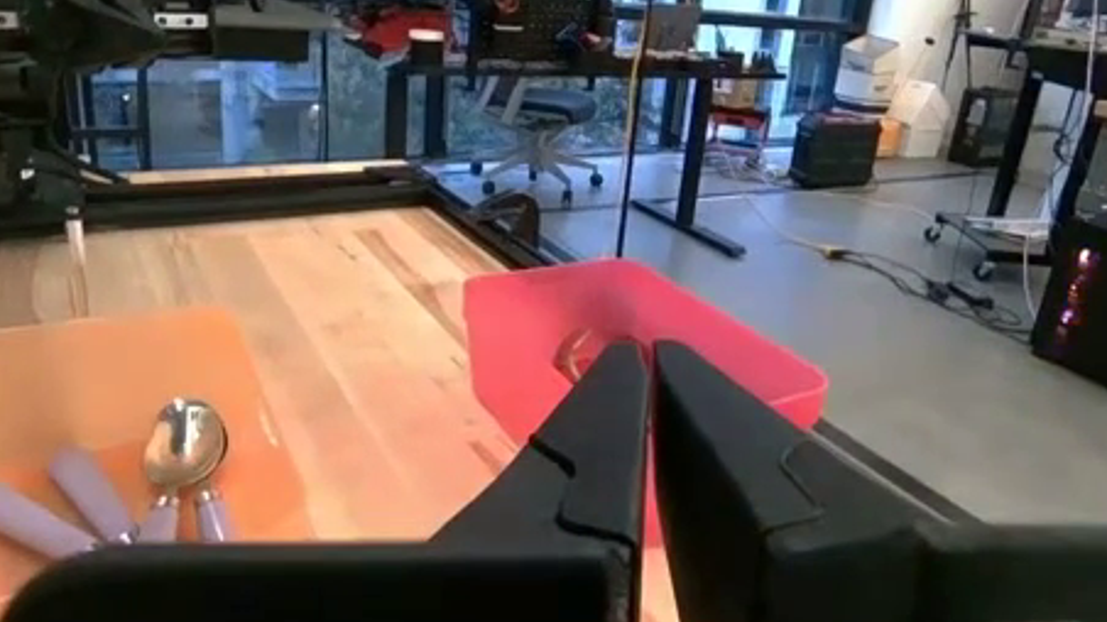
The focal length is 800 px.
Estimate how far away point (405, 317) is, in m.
0.57
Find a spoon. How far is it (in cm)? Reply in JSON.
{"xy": [184, 446], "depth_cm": 36.7}
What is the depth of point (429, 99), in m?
3.78
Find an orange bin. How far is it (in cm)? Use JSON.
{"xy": [15, 393], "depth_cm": 36.2}
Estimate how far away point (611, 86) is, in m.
4.17
